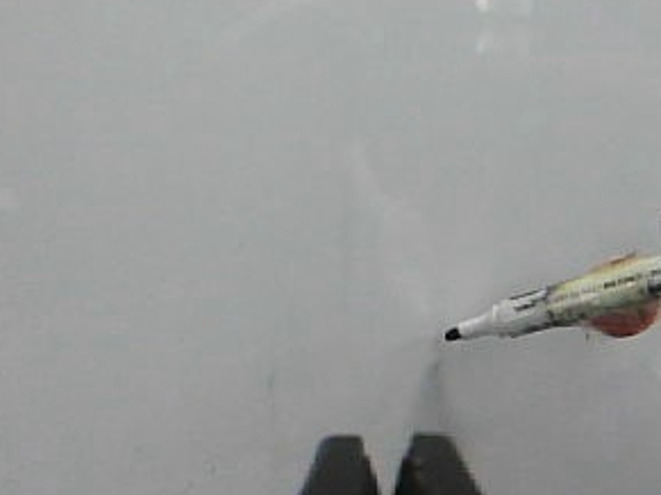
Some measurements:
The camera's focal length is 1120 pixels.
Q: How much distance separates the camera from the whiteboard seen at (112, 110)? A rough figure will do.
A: 322 mm
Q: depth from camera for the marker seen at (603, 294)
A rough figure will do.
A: 392 mm
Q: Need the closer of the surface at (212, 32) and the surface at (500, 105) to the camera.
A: the surface at (212, 32)
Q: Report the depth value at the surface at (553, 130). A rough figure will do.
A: 455 mm
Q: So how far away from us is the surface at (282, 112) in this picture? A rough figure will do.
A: 362 mm
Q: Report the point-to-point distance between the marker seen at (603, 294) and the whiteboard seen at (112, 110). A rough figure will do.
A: 182 mm
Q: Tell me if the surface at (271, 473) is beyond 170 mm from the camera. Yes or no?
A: yes
